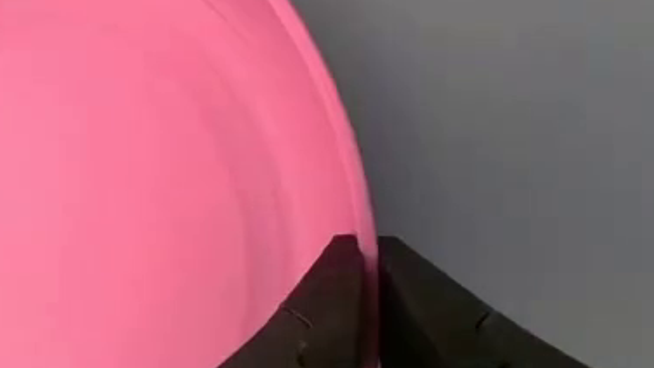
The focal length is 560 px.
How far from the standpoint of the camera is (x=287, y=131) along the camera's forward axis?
11.7 centimetres

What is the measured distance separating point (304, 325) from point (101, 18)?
0.097 metres

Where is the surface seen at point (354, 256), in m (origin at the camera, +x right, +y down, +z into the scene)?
(0.005, 0.012, 0.095)

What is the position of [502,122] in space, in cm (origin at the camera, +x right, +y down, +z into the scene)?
(4.0, -1.4, 12.9)

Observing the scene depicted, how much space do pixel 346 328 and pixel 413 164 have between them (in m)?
0.073

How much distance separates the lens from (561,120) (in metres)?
0.126

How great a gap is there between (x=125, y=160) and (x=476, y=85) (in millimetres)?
84

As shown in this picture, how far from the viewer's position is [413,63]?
0.439ft

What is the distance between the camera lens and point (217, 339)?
12.9cm

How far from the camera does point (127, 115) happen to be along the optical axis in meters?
0.132

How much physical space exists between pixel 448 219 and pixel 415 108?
0.028m

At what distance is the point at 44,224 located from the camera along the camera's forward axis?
139 mm

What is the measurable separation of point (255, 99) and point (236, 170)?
0.017 meters

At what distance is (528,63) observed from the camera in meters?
0.127

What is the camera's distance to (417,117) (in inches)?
5.31

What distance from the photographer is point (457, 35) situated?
13.0cm

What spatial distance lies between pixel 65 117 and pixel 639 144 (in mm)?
133

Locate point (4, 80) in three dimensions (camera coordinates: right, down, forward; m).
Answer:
(-0.082, -0.026, 0.140)
